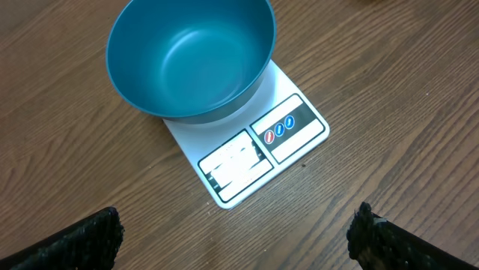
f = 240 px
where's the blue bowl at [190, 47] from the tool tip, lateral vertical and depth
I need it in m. left by 0.062 m, then up by 0.037 m, then forward by 0.248 m
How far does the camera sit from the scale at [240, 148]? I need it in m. 0.275 m
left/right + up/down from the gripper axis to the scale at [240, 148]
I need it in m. right by 0.001 m, then down by 0.062 m
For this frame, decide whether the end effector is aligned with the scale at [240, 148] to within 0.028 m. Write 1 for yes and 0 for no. 0
